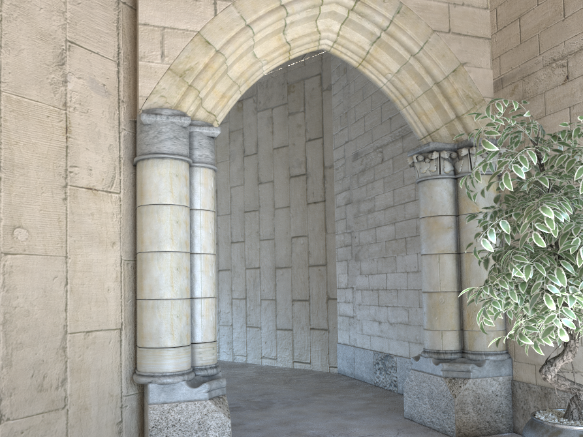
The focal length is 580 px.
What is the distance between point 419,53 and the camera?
3.48 metres

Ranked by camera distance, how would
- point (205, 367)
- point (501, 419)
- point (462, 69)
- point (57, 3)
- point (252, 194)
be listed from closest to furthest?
point (57, 3)
point (205, 367)
point (501, 419)
point (462, 69)
point (252, 194)

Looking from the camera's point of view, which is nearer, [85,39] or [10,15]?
[10,15]

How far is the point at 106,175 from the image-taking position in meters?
2.86

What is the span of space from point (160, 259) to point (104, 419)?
0.81 meters

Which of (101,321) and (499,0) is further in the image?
(499,0)

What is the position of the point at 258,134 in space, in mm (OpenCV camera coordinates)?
(-389, -985, 6813)

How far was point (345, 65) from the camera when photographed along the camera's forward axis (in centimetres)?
577

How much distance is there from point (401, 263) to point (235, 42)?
232 cm

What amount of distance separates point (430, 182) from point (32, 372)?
2436 mm

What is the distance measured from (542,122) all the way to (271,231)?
3751mm

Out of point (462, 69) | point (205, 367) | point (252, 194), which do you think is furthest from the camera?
point (252, 194)

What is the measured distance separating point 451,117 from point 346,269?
7.76ft

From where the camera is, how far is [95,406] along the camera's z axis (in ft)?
8.77

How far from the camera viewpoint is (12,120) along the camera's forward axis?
2.44 meters

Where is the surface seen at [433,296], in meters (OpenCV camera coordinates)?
(0.86, 0.47, 3.50)

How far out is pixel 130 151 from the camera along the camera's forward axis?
9.90 ft

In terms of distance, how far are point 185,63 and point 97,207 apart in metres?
0.86

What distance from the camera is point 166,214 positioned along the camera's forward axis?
2.83m

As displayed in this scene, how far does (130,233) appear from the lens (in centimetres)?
297

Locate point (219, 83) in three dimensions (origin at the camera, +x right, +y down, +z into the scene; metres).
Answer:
(-0.39, -0.74, 3.21)

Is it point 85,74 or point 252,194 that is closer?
point 85,74

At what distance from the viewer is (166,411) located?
2.71 meters
